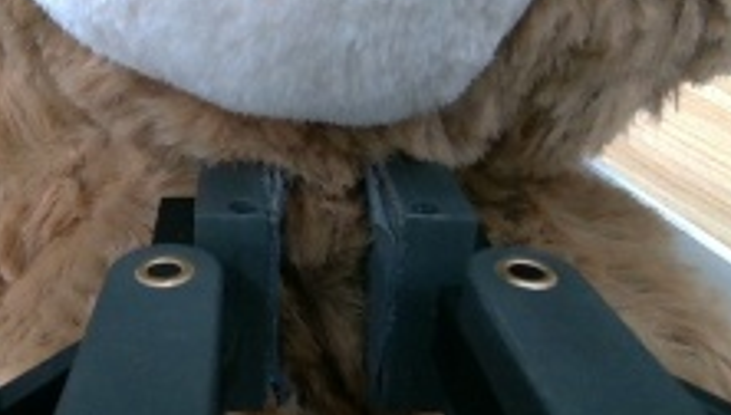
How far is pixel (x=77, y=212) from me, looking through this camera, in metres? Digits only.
0.097
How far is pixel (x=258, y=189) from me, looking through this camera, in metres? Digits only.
0.086
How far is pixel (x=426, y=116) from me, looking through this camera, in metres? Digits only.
0.092
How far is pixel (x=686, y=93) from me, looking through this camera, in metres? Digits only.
0.360
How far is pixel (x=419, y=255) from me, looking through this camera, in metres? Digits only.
0.084
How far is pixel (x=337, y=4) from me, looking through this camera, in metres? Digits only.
0.074
